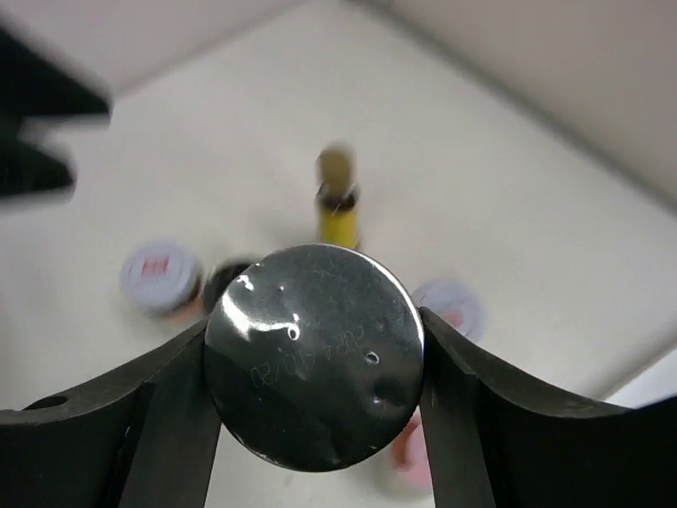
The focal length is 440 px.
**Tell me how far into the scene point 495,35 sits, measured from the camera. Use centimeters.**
57.4

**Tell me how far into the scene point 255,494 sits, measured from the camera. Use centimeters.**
35.7

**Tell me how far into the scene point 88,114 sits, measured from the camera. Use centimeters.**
20.2

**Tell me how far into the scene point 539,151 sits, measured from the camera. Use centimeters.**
51.2

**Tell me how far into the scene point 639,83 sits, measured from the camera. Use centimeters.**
46.9

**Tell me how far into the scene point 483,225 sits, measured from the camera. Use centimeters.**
46.8

